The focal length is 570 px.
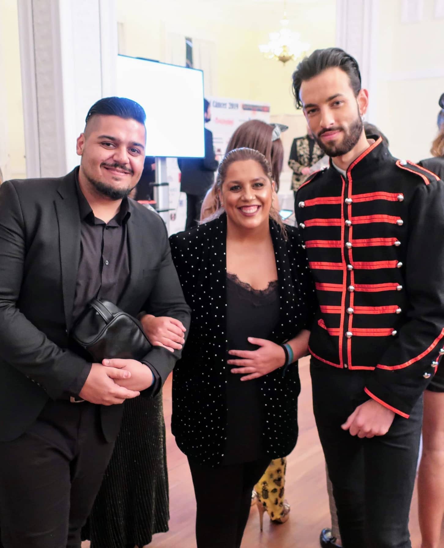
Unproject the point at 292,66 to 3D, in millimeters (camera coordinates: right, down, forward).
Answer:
(1357, -3971, 10898)

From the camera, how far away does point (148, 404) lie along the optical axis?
2.17m

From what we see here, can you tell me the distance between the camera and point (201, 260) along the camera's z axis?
1852 mm

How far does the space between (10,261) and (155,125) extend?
2.12 meters

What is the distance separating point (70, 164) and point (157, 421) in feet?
5.28

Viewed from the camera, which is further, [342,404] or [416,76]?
[416,76]

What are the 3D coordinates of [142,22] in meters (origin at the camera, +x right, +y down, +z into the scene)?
(-1.21, -3.83, 8.66)

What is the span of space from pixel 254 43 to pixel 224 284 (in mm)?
10122

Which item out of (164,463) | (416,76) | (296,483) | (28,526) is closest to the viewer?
(28,526)

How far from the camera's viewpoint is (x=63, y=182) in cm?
157

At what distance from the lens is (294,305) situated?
1.81m

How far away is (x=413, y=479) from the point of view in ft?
5.04

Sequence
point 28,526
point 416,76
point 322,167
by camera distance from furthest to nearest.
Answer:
point 416,76 → point 322,167 → point 28,526

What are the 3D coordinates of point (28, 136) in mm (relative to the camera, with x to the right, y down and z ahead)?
(-1081, -767, 3172)

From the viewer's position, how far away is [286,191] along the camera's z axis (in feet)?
36.1

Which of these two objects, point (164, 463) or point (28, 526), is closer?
point (28, 526)

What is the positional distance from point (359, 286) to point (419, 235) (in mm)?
217

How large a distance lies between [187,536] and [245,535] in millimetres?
254

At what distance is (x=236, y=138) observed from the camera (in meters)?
2.74

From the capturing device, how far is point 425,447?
2.11 metres

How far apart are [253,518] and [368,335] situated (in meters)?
1.49

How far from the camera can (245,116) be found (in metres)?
8.71
